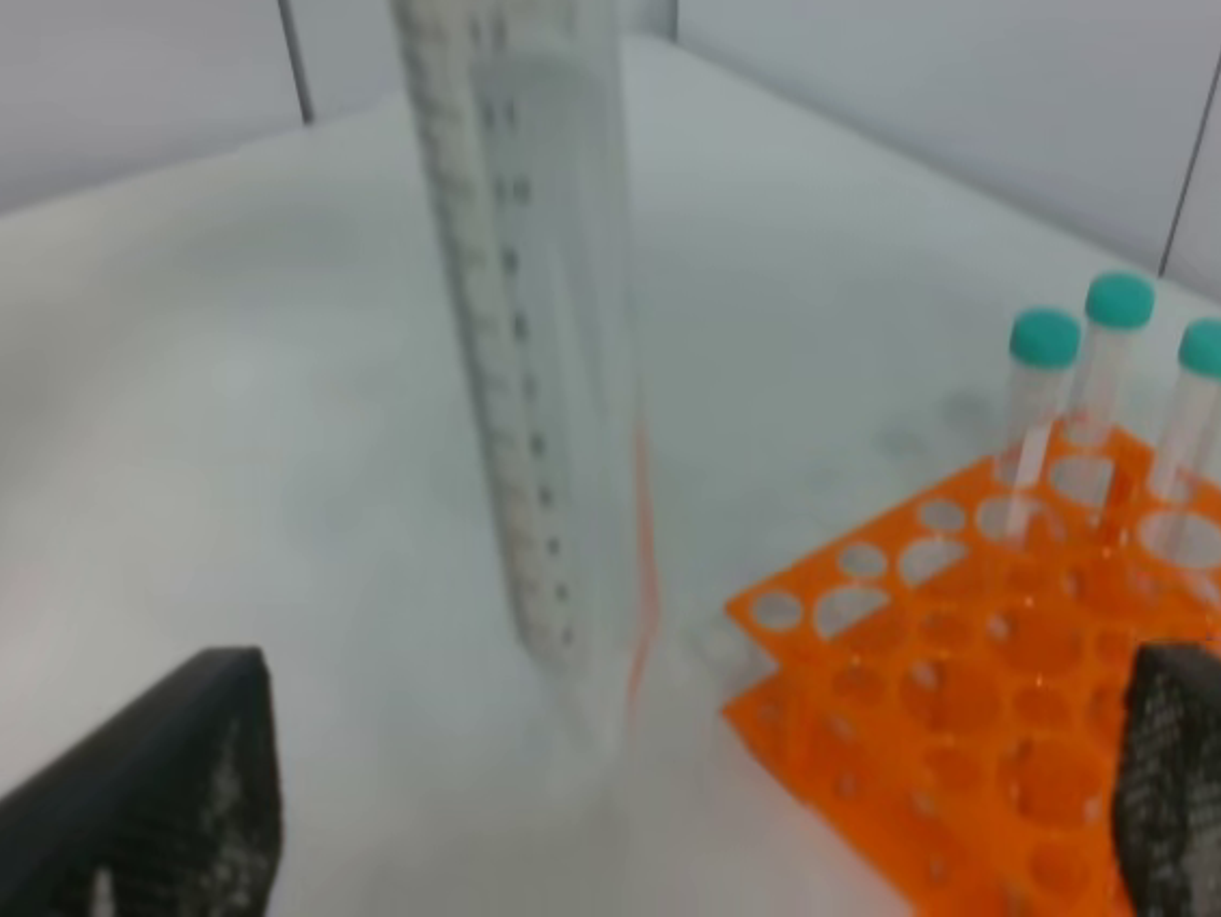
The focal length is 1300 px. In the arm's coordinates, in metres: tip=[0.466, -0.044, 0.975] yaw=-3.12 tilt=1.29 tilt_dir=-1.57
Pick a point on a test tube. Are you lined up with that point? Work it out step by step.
Test tube: pixel (1217, 346)
Spot straight below the gripper: below the image
Error right in the image ≈ 0.179 m
Error up in the image ≈ 0.252 m
Image right, in the arm's axes = (cos(yaw), sin(yaw)) = (cos(-3.12), sin(-3.12)) = (-1.000, -0.022)
Image up, in the arm's axes = (-sin(yaw), cos(yaw)) = (0.022, -1.000)
Move = error right * image right + error up * image up = 0.179 * (-1.000, -0.022) + 0.252 * (0.022, -1.000) = (-0.173, -0.256) m
New position = tip + move = (0.466, -0.044) + (-0.173, -0.256) = (0.293, -0.300) m
Length of the move = sqrt((-0.173)^2 + (-0.256)^2) = 0.309 m
Lined up (within 0.02 m)? 0.309 >= 0.02, so no
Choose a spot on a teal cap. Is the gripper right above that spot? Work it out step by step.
Teal cap: pixel (1045, 339)
Spot straight below the gripper: below the image
Error right in the image ≈ 0.129 m
Error up in the image ≈ 0.260 m
Image right, in the arm's axes = (cos(yaw), sin(yaw)) = (cos(-3.12), sin(-3.12)) = (-1.000, -0.022)
Image up, in the arm's axes = (-sin(yaw), cos(yaw)) = (0.022, -1.000)
Move = error right * image right + error up * image up = 0.129 * (-1.000, -0.022) + 0.260 * (0.022, -1.000) = (-0.123, -0.263) m
New position = tip + move = (0.466, -0.044) + (-0.123, -0.263) = (0.343, -0.307) m
Length of the move = sqrt((-0.123)^2 + (-0.263)^2) = 0.290 m
Lined up (within 0.02 m)? 0.290 >= 0.02, so no
